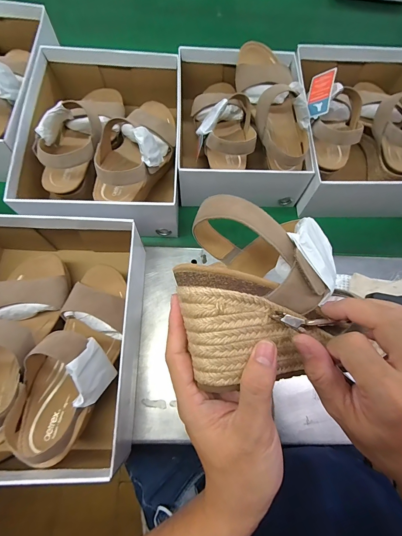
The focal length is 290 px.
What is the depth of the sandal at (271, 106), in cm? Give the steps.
Edges: (248, 41), (301, 170)
Real size: about 23.4 cm
Size in pixels = sqrt((301 - 248)^2 + (170 - 41)^2) = 139 px
Distance = focal length * real size / size in pixels = 290 * 23.4 / 139 = 48.8 cm
